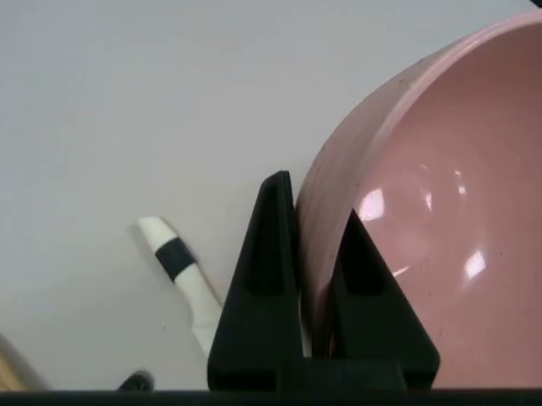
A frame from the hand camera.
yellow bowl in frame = no
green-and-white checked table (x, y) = no green-and-white checked table in view
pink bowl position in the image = (x=479, y=214)
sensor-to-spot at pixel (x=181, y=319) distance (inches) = 11.0
